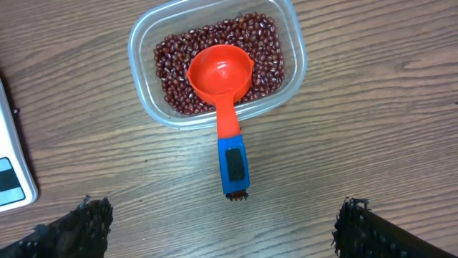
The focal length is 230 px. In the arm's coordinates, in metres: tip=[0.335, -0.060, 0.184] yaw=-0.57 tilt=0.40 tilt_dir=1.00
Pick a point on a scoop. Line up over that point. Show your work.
Scoop: pixel (218, 74)
Going straight down, the gripper lands at: (227, 167)
Offset right in the image ≈ -0.011 m
Offset up in the image ≈ 0.087 m
Image right, in the arm's axes = (cos(yaw), sin(yaw)) = (cos(-0.57), sin(-0.57)) = (0.842, -0.540)
Image up, in the arm's axes = (-sin(yaw), cos(yaw)) = (0.540, 0.842)
Move = offset right · image right + offset up · image up = -0.011 · (0.842, -0.540) + 0.087 · (0.540, 0.842) = (0.038, 0.079) m
Goal = tip + move = (0.335, -0.060) + (0.038, 0.079) = (0.373, 0.019) m
Distance to move = √(0.038² + 0.079²) = 0.088 m
Lined up already (within 0.02 m)? 0.088 ≥ 0.02, so no
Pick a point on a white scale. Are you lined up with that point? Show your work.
White scale: pixel (18, 188)
Going straight down, the gripper lands at: (227, 167)
Offset right in the image ≈ -0.252 m
Offset up in the image ≈ -0.045 m
Image right, in the arm's axes = (cos(yaw), sin(yaw)) = (cos(-0.57), sin(-0.57)) = (0.842, -0.540)
Image up, in the arm's axes = (-sin(yaw), cos(yaw)) = (0.540, 0.842)
Move = offset right · image right + offset up · image up = -0.252 · (0.842, -0.540) + (-0.045) · (0.540, 0.842) = (-0.236, 0.098) m
Goal = tip + move = (0.335, -0.060) + (-0.236, 0.098) = (0.099, 0.038) m
Distance to move = √((-0.236)² + 0.098²) = 0.256 m
Lined up (within 0.02 m)? 0.256 ≥ 0.02, so no
